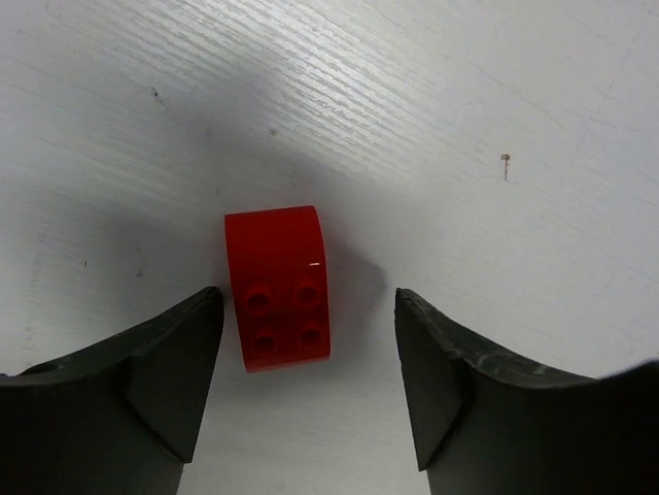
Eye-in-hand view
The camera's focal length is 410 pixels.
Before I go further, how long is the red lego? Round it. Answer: About 0.06 m.
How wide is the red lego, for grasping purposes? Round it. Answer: About 0.03 m.
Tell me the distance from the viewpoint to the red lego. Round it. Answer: About 0.13 m.
